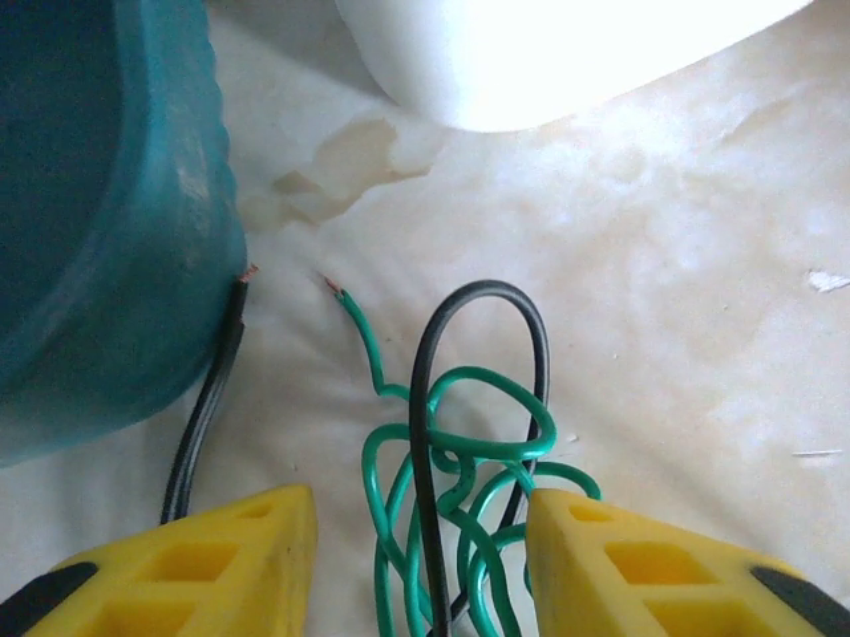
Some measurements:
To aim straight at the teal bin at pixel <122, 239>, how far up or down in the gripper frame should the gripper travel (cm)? up 4.9cm
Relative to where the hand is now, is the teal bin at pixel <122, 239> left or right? left
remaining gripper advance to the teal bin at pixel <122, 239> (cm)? 0.6cm
